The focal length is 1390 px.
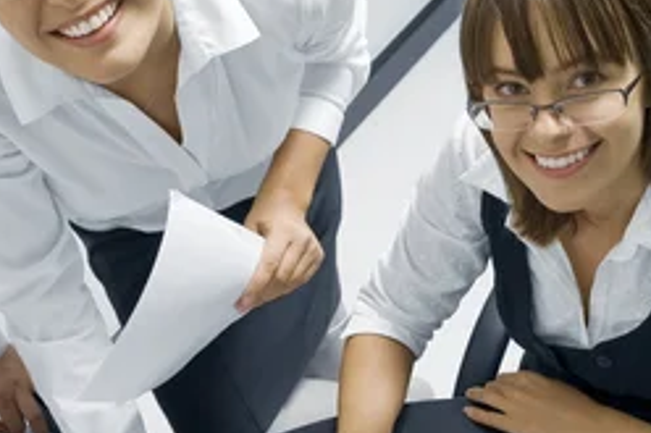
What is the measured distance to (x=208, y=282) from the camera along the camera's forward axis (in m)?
1.46

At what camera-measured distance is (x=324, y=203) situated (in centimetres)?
196

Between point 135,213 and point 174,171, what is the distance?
0.36ft

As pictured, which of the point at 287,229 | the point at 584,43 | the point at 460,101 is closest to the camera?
the point at 584,43

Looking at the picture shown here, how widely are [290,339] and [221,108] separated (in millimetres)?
408

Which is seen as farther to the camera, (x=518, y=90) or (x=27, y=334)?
(x=27, y=334)

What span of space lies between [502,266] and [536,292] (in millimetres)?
48

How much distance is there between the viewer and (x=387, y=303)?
64.6 inches

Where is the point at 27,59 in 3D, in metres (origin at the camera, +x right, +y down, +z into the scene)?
(-0.32, -0.17, 1.50)

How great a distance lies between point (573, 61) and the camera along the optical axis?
4.29 ft

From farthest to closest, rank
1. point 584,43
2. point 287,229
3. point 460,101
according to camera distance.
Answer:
point 460,101 > point 287,229 > point 584,43

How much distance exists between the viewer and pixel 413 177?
10.1 feet

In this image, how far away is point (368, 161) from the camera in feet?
10.3

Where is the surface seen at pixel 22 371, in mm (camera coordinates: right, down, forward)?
(-407, 208, 1848)

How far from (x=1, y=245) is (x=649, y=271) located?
74cm

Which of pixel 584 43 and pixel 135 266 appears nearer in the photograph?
pixel 584 43

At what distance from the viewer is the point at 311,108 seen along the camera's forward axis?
184cm

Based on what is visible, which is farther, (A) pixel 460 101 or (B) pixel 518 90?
(A) pixel 460 101

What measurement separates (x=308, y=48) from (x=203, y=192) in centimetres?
23

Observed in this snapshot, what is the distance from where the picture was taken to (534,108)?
1.32 m

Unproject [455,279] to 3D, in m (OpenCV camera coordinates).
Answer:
(0.15, 0.07, 1.62)

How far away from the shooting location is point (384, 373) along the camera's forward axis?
1580 millimetres

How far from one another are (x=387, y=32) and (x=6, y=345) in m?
1.65
